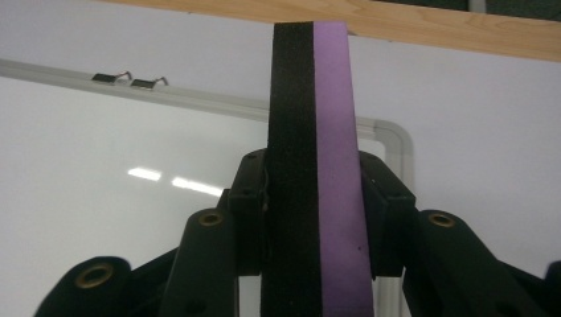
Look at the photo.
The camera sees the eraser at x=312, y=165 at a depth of 0.092 m.
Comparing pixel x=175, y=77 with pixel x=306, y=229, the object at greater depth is pixel x=175, y=77.
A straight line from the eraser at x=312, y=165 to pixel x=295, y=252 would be 0.028 m long.
